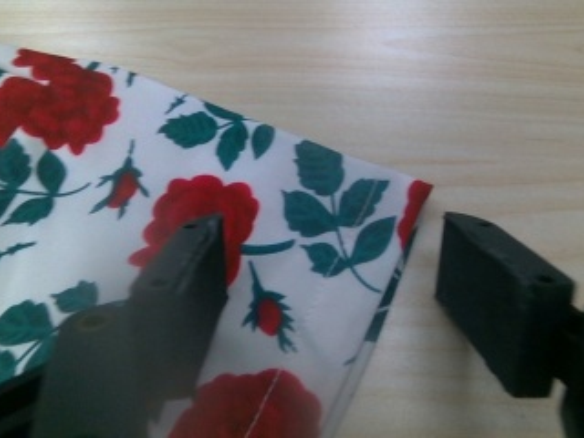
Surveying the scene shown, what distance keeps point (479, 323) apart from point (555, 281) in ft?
0.059

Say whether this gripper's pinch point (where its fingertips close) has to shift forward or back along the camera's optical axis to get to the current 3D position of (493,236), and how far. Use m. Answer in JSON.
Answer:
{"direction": "back", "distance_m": 0.034}

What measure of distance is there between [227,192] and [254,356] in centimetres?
4.8

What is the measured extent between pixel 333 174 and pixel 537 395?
7.4cm

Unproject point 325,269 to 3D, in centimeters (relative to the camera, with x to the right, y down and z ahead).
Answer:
(0.9, 1.4, 10.7)

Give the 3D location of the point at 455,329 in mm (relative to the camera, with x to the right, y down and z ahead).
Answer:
(43, 29, 103)

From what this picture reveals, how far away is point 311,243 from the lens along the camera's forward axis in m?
0.111

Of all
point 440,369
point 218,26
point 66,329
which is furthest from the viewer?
point 218,26

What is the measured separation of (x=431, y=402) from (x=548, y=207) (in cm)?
7.0

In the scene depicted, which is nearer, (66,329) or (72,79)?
(66,329)

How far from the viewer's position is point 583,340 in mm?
60

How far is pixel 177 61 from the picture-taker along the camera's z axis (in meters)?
0.151

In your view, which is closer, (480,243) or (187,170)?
(480,243)

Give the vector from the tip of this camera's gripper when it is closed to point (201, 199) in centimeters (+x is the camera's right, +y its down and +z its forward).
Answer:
(-3.7, -1.2, 0.5)

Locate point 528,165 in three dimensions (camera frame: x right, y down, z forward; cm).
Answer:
(7.6, -1.7, 12.6)

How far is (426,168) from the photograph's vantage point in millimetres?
126

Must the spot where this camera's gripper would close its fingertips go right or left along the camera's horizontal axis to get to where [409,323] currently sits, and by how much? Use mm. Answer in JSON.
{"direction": "right", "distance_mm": 20}

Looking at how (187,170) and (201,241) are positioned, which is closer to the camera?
(201,241)

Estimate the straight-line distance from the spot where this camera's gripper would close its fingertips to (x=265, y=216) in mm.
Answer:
20

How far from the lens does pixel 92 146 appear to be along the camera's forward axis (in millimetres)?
126

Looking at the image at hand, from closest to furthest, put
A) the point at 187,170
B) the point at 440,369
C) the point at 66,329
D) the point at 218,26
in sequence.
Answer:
the point at 66,329 → the point at 440,369 → the point at 187,170 → the point at 218,26

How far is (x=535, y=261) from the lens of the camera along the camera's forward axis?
0.227 ft

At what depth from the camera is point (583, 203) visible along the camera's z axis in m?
0.119

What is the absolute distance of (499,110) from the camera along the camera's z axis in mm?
137

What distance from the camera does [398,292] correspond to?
0.108 m

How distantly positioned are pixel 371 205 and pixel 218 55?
87 millimetres

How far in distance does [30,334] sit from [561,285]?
0.114 meters
